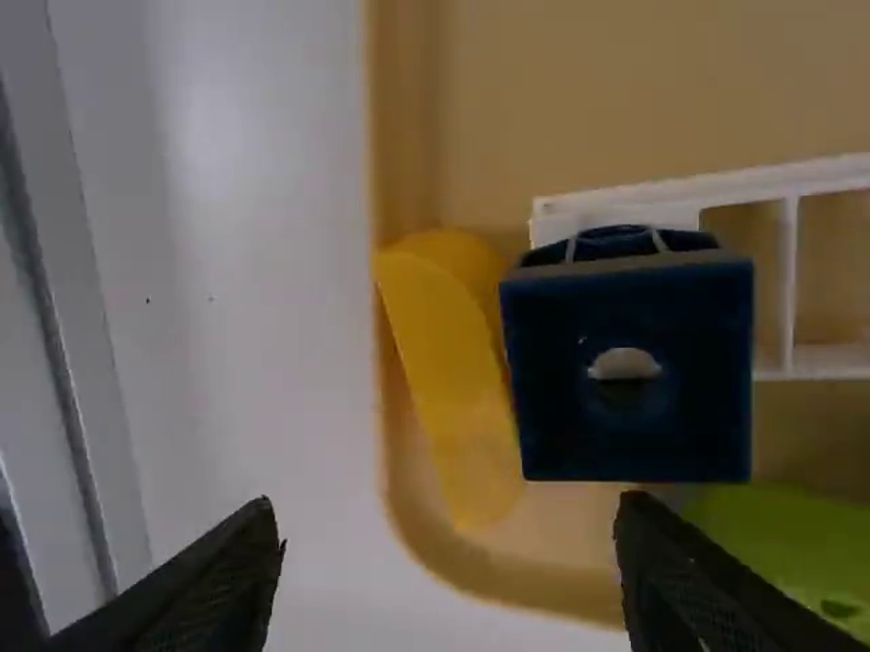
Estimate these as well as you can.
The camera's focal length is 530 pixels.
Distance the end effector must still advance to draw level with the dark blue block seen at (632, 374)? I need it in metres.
0.014 m more.

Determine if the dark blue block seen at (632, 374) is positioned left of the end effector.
no

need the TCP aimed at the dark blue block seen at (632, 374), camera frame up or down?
Go up to aim at the dark blue block seen at (632, 374).

